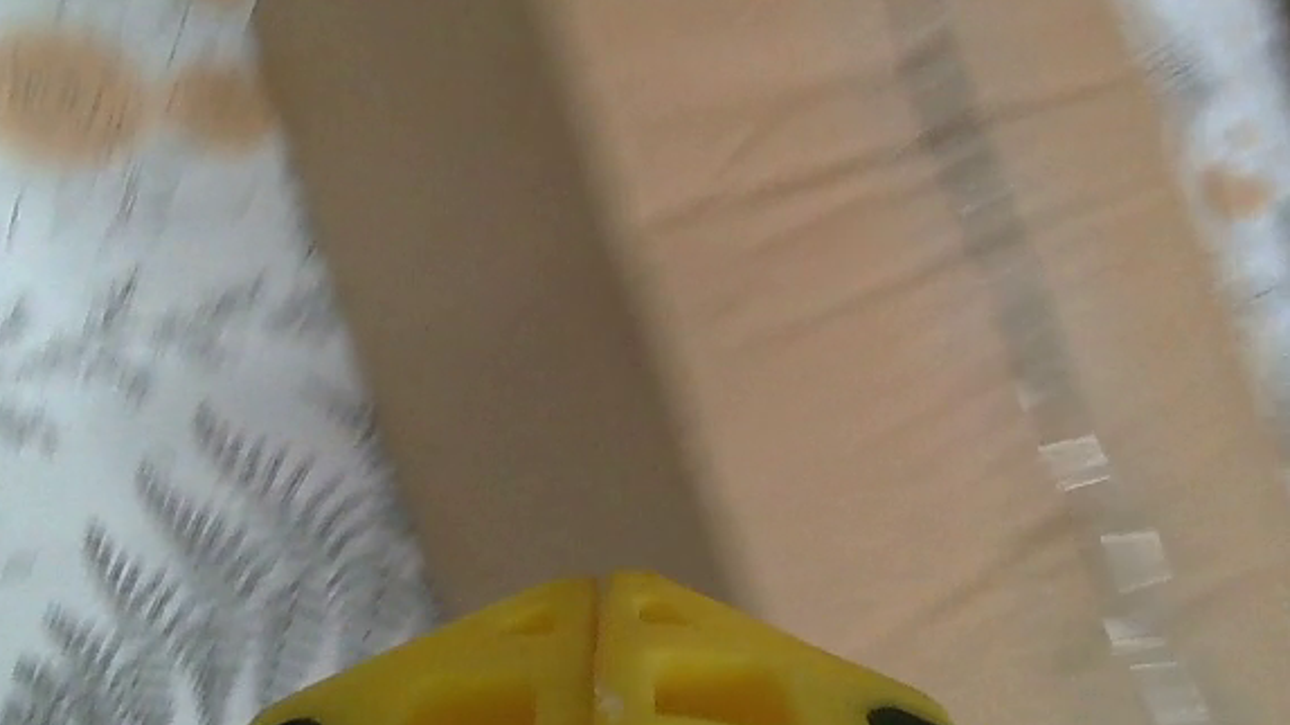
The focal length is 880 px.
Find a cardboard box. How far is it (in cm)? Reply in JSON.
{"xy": [721, 109], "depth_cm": 12.4}
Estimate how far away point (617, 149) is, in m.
0.116
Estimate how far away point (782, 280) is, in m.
0.124
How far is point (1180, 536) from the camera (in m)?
0.154
